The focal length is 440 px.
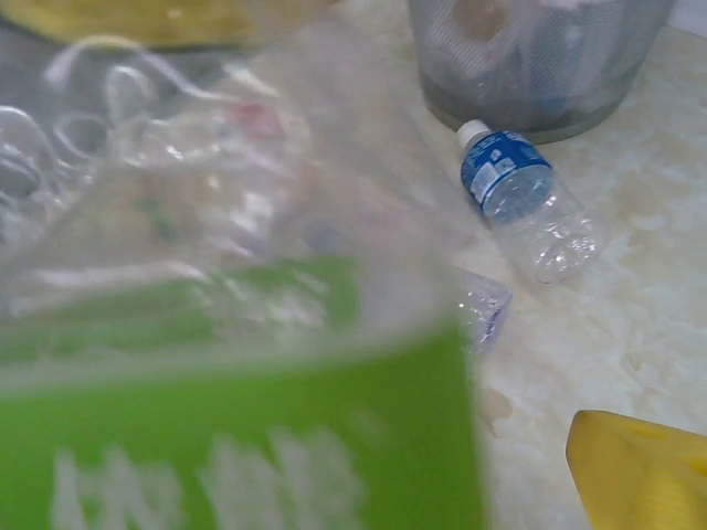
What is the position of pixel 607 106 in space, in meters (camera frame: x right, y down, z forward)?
(0.230, -0.148, 0.390)

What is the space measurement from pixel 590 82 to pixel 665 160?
10.3 centimetres

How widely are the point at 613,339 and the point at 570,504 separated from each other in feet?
0.391

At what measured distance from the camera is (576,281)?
34.3 centimetres

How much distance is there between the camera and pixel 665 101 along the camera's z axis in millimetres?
407

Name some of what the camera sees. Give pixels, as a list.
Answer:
- blurred green-labelled bottle (221, 420)

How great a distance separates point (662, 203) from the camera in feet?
1.179

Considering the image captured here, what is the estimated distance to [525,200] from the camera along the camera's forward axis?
337mm

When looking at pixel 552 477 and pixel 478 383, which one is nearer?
pixel 552 477

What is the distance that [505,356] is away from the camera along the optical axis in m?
0.328

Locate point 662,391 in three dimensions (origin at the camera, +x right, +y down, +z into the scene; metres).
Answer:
(0.211, 0.083, 0.295)

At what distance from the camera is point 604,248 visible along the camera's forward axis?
13.85 inches

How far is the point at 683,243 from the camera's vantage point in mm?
340

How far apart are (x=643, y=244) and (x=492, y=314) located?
14.9 cm

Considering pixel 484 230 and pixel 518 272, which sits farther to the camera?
pixel 484 230

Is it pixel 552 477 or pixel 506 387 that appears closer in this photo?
pixel 552 477

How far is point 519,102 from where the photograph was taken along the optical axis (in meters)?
0.372
